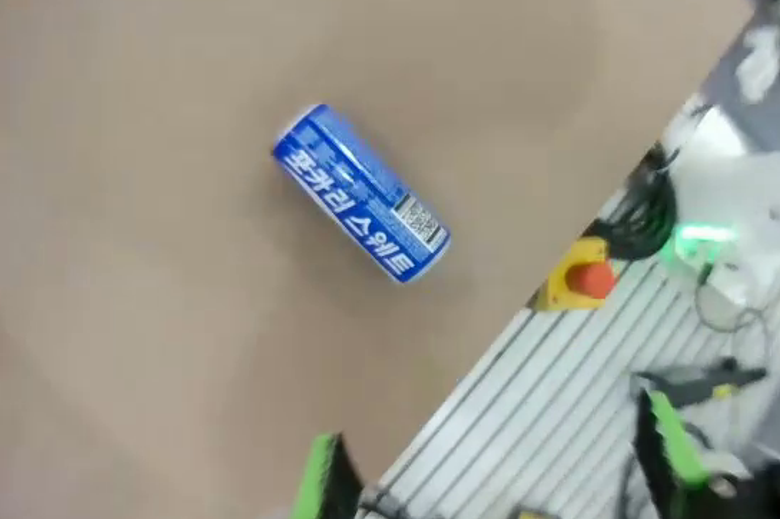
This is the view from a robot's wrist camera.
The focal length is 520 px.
i wonder if the can is wider than 3 centimetres
(Y/N)
Y.

What length does the can have? No need to be exact. Say it as you would aloud.
Thirteen centimetres.

